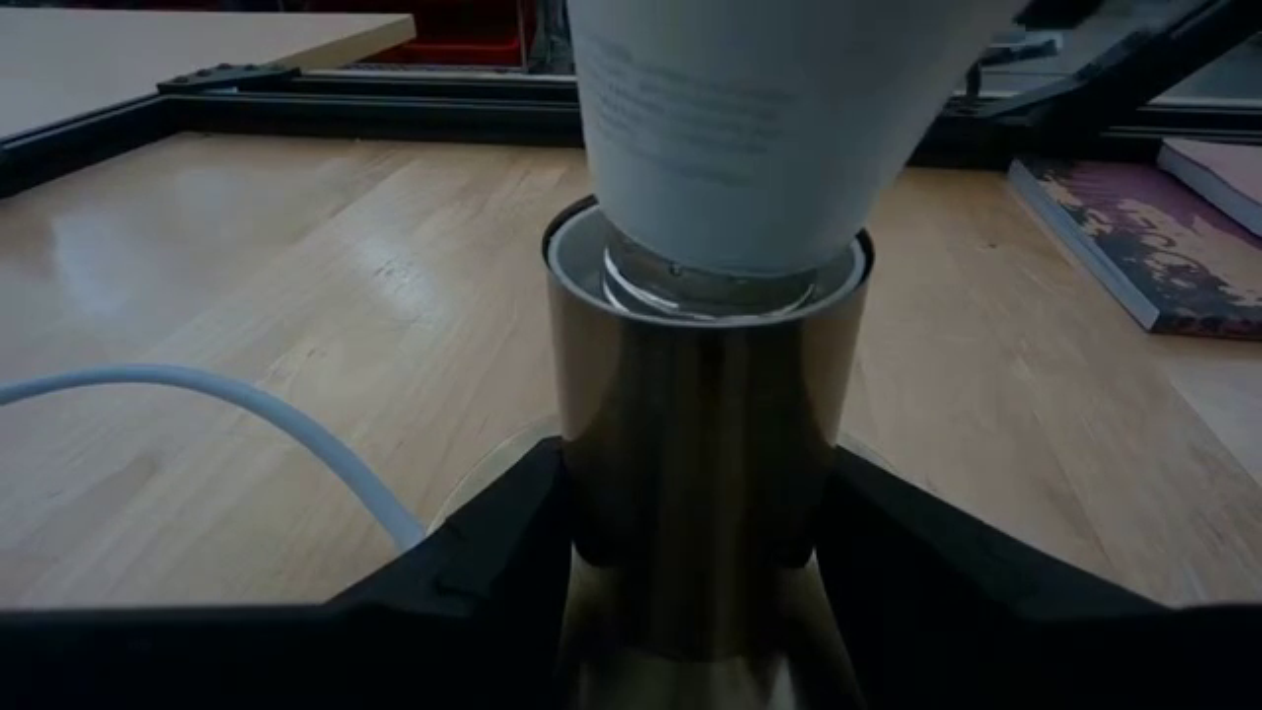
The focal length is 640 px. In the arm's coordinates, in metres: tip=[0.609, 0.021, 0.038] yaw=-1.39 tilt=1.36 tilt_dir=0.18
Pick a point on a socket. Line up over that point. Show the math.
Socket: pixel (704, 444)
Where the gripper would land: (685, 592)
Offset right in the picture ≈ -0.002 m
Offset up in the picture ≈ -0.024 m, after correcting for the viewing angle (in raw pixels, the point is above the landing spot)
Picture right, in the arm's axes = (cos(yaw), sin(yaw)) = (cos(-1.39), sin(-1.39)) = (0.180, -0.984)
Picture up, in the arm's axes = (-sin(yaw), cos(yaw)) = (0.984, 0.180)
Move = offset right × picture right + offset up × picture up = -0.002 × (0.180, -0.984) + (-0.024) × (0.984, 0.180) = (-0.024, -0.002) m
New position = tip + move = (0.609, 0.021) + (-0.024, -0.002) = (0.585, 0.019) m
Distance to move = √((-0.024)² + (-0.002)²) = 0.024 m
Already lined up (within 0.02 m)? 0.024 ≥ 0.02, so no
